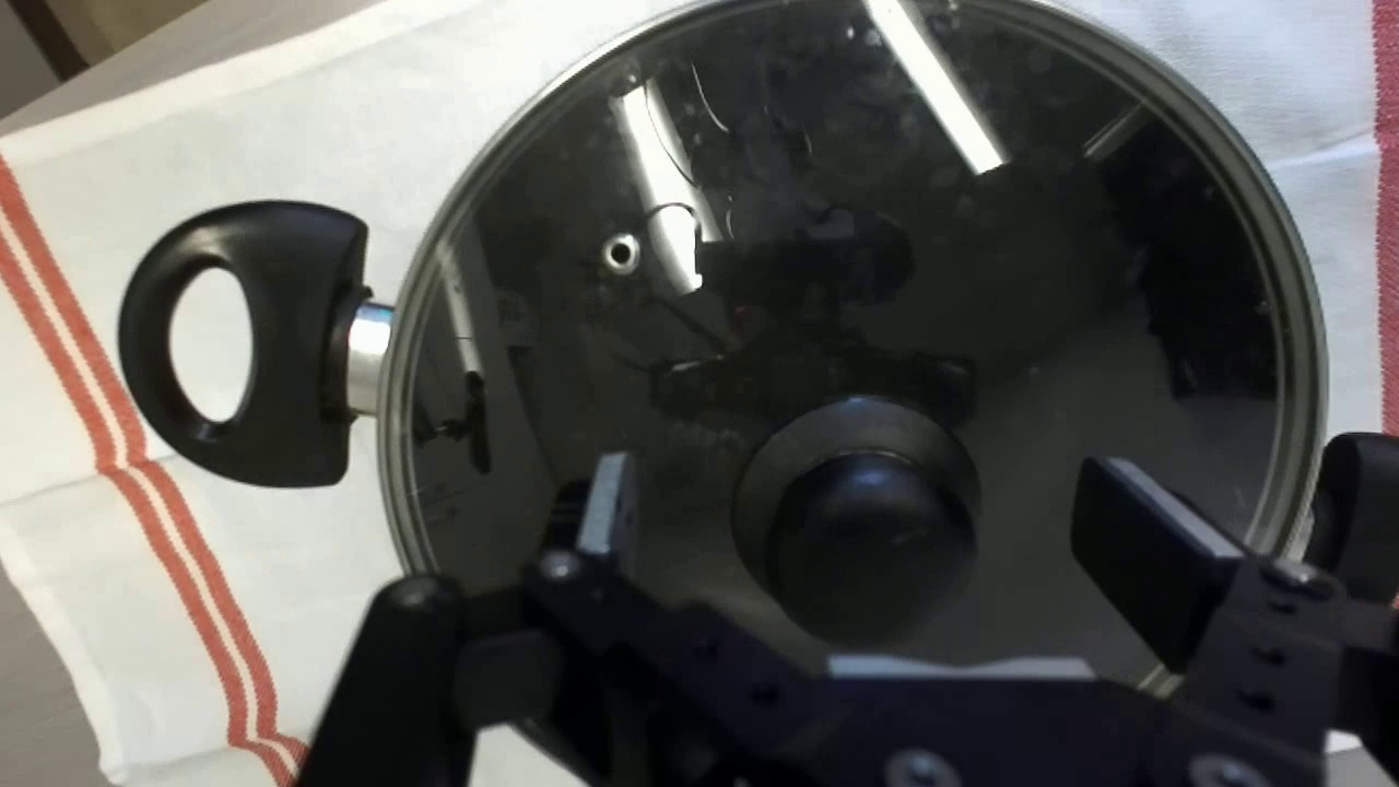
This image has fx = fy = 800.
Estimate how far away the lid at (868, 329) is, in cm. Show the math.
Real size ≈ 23.5 cm
Endpoints: (402, 304), (1321, 354)
Size in pixels = √((1321 - 402)² + (354 - 304)²) = 920 px
Depth = focal length · real size / size in pixels = 800 · 23.5 / 920 = 20.4 cm
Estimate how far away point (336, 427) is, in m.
0.237
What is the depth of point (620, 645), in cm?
9.4
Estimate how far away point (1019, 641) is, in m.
0.210
